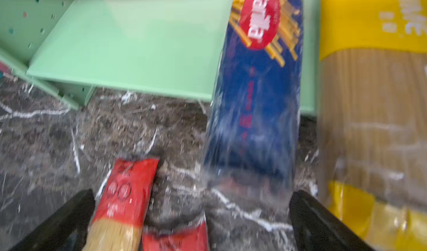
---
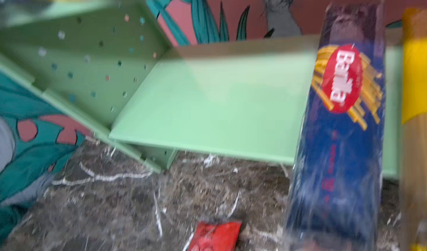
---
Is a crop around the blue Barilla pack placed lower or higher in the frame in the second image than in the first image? lower
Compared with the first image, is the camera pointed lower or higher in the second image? higher
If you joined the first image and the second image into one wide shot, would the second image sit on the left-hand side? yes
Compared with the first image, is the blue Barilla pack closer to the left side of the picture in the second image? no
